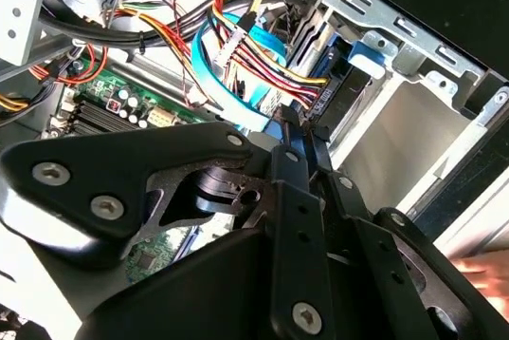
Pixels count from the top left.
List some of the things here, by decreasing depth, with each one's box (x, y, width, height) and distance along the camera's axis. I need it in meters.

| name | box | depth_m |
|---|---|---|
| green circuit board | [125, 227, 65, 57] | 0.418 |
| green circuit board | [78, 69, 125, 54] | 0.326 |
| multicolored wire bundle | [115, 2, 87, 89] | 0.250 |
| blue flat cable | [191, 14, 94, 117] | 0.154 |

